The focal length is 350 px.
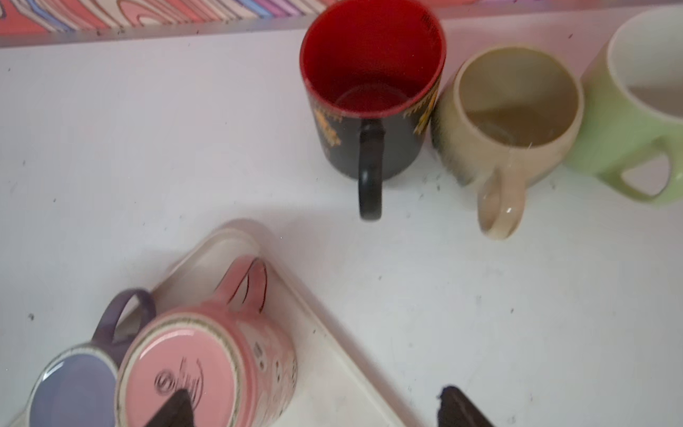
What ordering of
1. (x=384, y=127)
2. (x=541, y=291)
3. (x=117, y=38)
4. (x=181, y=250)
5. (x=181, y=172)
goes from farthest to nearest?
(x=117, y=38) → (x=181, y=172) → (x=181, y=250) → (x=541, y=291) → (x=384, y=127)

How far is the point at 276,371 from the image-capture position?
23.7 centimetres

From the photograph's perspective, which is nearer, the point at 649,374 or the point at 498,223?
the point at 498,223

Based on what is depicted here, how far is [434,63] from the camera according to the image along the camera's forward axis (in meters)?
0.272

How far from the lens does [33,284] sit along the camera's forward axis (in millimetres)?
341

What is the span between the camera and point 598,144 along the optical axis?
0.908 ft

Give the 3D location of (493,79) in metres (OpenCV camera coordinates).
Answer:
(0.122, -0.103, 0.299)

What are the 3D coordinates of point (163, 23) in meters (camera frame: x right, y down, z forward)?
(-0.239, -0.237, 0.447)

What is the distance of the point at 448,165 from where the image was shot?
0.966 ft

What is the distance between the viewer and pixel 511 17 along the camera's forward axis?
1.258ft

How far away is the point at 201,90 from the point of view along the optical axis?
39.2 centimetres

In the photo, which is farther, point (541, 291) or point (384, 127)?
point (541, 291)

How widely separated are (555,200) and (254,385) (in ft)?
0.937

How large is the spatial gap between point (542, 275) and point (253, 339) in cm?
23.9

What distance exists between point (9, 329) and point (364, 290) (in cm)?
35.8

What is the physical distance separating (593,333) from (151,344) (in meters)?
0.319

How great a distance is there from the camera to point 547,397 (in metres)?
0.284

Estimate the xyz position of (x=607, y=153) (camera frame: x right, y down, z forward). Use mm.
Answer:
(194, -42, 279)

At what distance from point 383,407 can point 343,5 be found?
29.5 centimetres

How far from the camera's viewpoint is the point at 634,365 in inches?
11.30

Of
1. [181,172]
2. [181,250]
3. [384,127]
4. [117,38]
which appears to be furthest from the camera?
[117,38]

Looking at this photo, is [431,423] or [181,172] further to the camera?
[181,172]

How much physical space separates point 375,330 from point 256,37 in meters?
0.331
